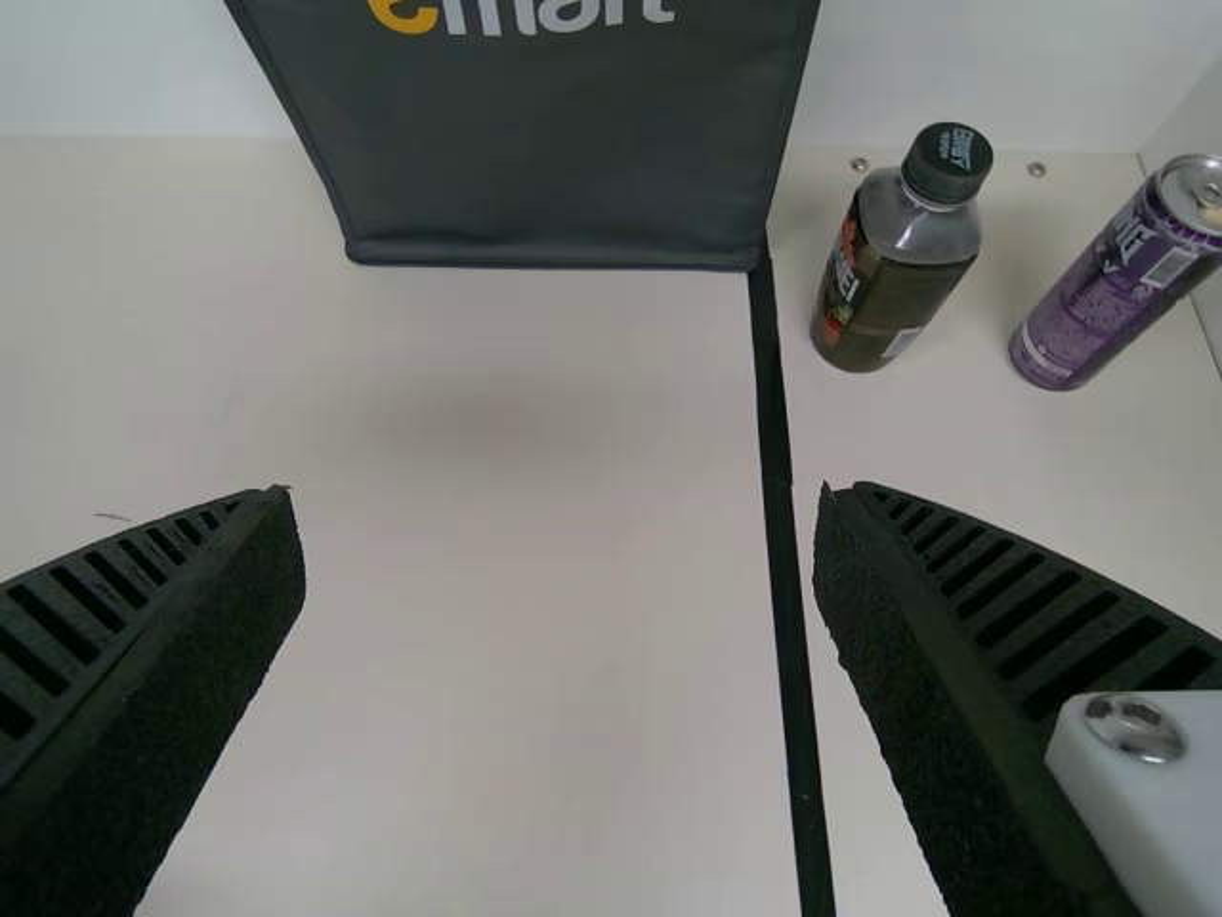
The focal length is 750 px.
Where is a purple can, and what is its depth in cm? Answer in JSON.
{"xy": [1117, 277], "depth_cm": 41.6}
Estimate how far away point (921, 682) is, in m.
0.079
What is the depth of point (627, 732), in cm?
41.0
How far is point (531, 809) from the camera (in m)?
0.393
